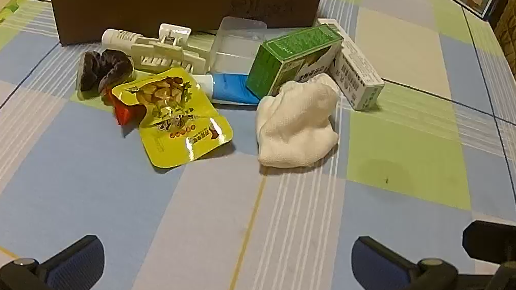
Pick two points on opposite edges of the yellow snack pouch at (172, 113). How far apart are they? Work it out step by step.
Physical size ≈ 7.4 cm
Edges: (139, 132), (205, 95)
Apparent size = √((205 − 139)² + (132 − 95)²) = 76 px
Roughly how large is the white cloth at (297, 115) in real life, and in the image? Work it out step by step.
Physical size ≈ 7.7 cm
Edges: (297, 82), (297, 166)
Apparent size = 166 − 82 = 84 px
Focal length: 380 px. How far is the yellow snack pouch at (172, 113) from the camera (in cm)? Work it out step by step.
Depth = focal length × physical size ÷ apparent size = 380 × 7.4 ÷ 76 = 37.0 cm
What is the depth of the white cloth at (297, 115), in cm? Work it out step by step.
Depth = focal length × physical size ÷ apparent size = 380 × 7.7 ÷ 84 = 34.8 cm
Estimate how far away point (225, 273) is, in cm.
28.3
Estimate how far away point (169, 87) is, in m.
0.370
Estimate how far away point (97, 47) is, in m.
0.442
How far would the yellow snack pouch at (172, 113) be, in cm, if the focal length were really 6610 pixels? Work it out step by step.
Depth = focal length × physical size ÷ apparent size = 6610 × 7.4 ÷ 76 = 643.6 cm
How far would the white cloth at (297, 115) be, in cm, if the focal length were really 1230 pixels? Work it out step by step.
Depth = focal length × physical size ÷ apparent size = 1230 × 7.7 ÷ 84 = 112.8 cm
